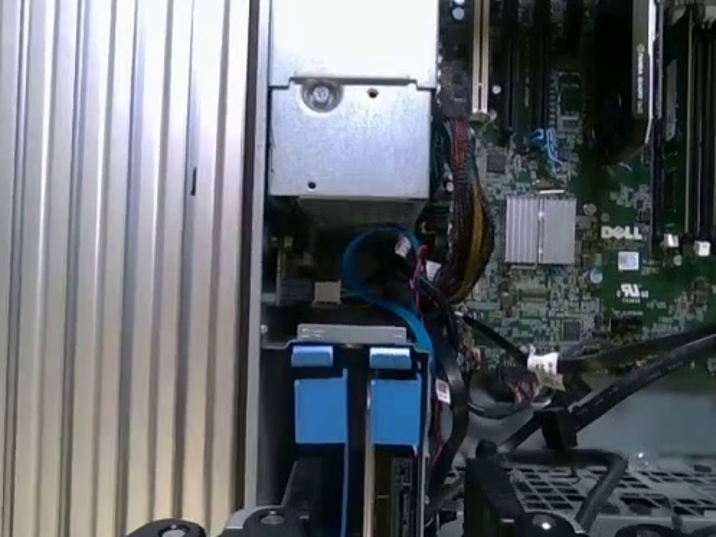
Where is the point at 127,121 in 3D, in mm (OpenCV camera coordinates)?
(-159, -101, 395)

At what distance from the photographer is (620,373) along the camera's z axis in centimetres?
36.4

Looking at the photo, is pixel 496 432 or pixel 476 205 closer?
pixel 476 205

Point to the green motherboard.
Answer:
(610,170)

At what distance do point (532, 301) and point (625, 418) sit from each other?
10.3 cm

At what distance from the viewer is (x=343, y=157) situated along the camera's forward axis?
0.22 m

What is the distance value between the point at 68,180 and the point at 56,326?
10.0cm

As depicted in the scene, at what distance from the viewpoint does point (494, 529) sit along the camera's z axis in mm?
115

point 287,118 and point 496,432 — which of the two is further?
point 496,432

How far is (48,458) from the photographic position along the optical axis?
14.70 inches

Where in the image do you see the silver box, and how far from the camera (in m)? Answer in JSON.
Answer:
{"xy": [353, 98], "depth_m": 0.225}

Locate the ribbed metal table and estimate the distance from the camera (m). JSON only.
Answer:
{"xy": [61, 301], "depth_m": 0.383}

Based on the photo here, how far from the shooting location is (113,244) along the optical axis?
0.39m

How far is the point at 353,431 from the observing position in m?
0.24

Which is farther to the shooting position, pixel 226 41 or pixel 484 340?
pixel 226 41

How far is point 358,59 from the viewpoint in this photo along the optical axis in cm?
22.5

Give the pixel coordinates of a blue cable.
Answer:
[350,267]

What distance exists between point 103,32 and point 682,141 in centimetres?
38.3

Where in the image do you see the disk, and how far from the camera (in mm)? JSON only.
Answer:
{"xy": [392, 524], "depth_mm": 229}

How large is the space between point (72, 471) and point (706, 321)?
0.43 metres

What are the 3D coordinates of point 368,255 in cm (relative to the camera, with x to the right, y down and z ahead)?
(0.5, -0.6, 30.2)

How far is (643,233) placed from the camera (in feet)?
1.20
